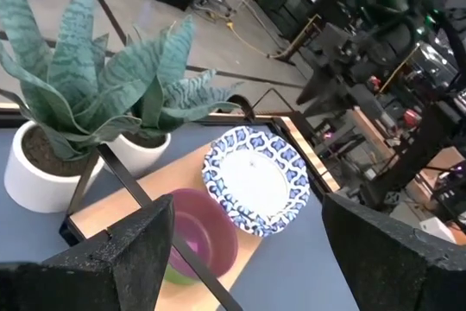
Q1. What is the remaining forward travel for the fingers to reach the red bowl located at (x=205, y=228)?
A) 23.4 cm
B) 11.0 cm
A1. A

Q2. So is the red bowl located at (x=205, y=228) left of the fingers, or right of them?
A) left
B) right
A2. A

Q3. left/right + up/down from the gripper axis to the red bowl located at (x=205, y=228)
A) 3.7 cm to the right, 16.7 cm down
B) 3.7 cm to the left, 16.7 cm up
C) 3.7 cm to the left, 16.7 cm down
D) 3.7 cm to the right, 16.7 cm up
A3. C

